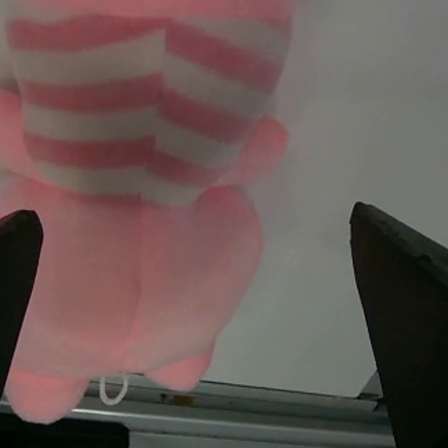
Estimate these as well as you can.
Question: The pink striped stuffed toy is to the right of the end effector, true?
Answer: No.

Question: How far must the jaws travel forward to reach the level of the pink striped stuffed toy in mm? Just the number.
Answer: 40

